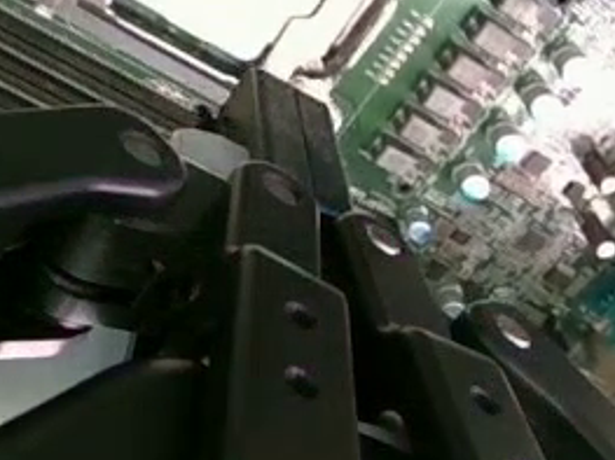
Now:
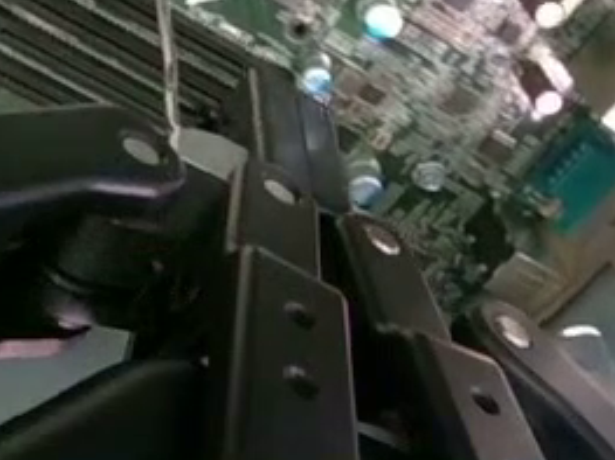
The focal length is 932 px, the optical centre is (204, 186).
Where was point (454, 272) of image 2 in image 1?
hidden
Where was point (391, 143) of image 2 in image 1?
[473, 273]
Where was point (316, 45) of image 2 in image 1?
[417, 199]
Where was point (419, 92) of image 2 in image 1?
[498, 234]
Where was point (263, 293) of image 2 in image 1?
on the gripper
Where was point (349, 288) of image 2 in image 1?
on the gripper
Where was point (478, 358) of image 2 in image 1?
on the gripper
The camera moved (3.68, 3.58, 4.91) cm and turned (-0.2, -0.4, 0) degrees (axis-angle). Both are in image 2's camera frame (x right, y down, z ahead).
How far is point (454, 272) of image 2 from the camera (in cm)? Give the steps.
In image 1: hidden, so can't triangulate
Estimated depth ~ 24.7 cm
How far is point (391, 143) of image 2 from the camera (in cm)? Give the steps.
In image 1: (473, 273)
Lens distortion: small
With the camera's turn undone = (473, 273) rotated by (0.2, 0.4, 0) degrees = (480, 270)
Shift in y = 270 - 143 = 127 px
Pixels from centre = 270 - 186 = 84 px
Depth = (focal length * move down - pixels from centre * move ahead) / shift = (932 * 3.58 - 84 * 4.91) / 127 = (3336.56 - 412.44) / 127 = 2924.12 / 127 = 23.0 cm
